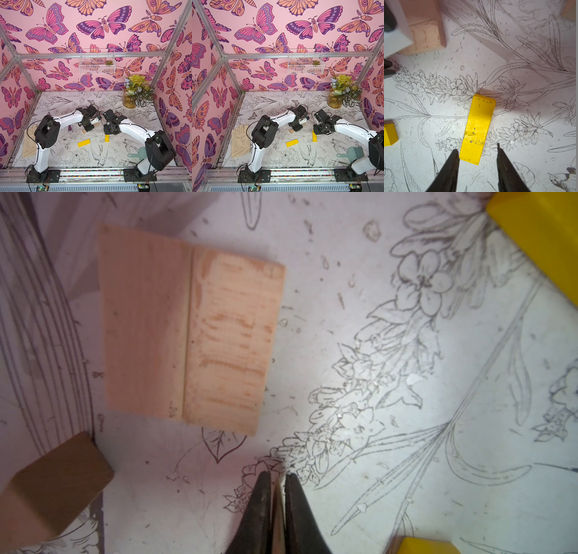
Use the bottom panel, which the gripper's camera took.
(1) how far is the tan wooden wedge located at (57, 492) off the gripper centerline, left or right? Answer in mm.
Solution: Probably 90 millimeters left.
